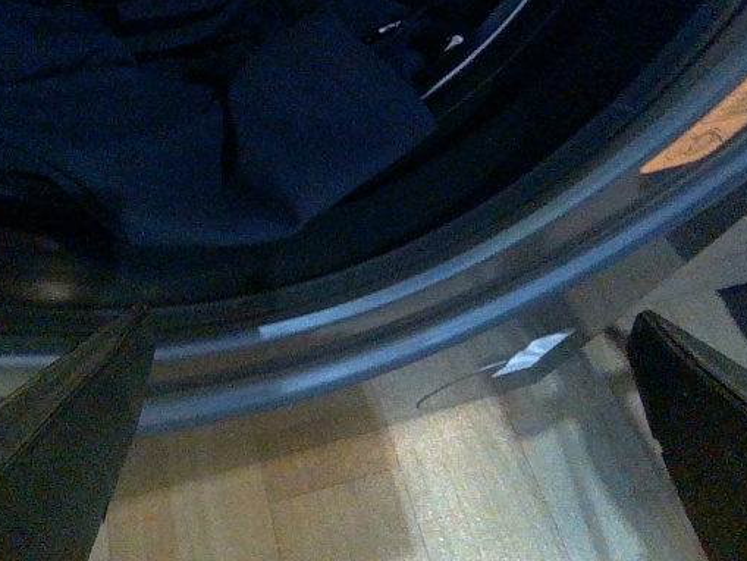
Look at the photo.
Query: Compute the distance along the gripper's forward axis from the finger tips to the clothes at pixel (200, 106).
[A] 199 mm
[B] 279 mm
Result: A
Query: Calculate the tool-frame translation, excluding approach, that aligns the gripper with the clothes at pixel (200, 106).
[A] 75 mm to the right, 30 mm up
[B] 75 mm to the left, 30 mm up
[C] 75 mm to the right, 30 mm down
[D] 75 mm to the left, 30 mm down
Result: D
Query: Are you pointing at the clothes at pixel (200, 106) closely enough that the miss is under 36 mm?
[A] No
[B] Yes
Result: A
